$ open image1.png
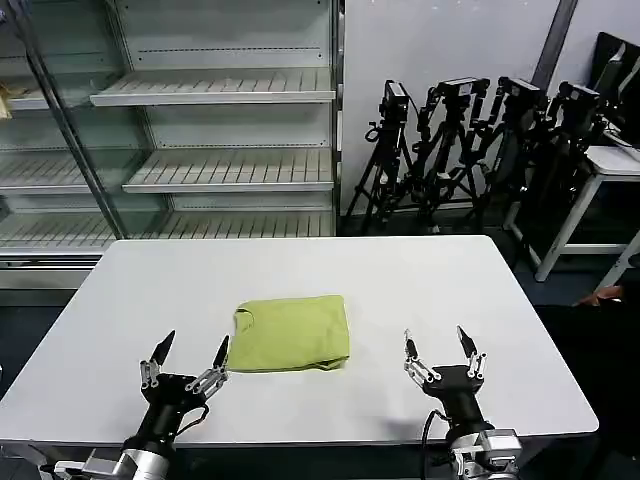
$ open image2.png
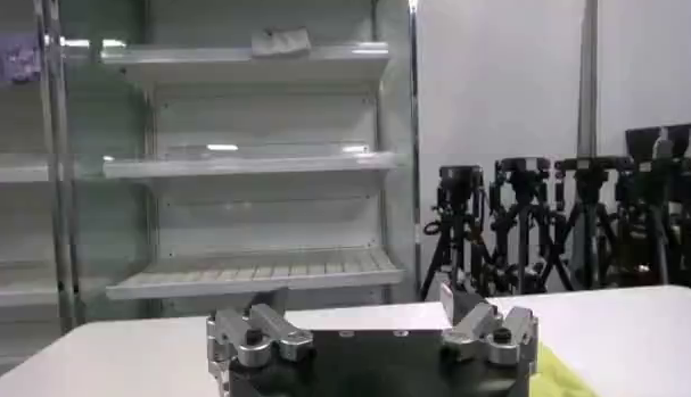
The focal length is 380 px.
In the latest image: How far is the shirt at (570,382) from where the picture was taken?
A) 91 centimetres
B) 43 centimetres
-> B)
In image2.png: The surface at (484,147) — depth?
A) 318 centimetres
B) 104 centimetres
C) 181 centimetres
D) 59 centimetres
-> C)
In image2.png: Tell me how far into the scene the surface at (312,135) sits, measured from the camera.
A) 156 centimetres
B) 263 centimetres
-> A)
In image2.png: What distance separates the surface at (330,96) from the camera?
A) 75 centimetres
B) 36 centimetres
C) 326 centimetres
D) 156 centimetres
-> D)
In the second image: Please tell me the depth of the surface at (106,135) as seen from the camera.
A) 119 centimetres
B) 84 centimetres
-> A)
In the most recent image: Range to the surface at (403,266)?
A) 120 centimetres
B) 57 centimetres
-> A)
